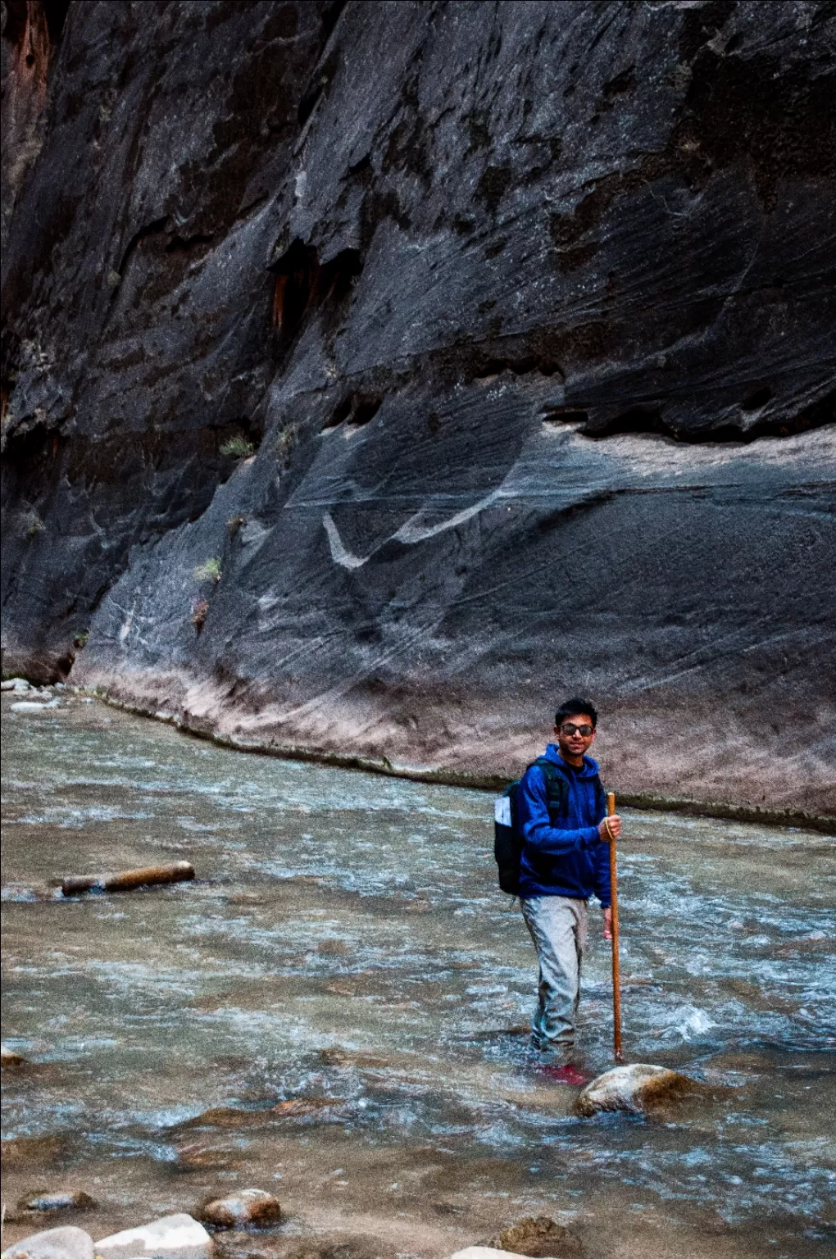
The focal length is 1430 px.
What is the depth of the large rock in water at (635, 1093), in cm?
447.7
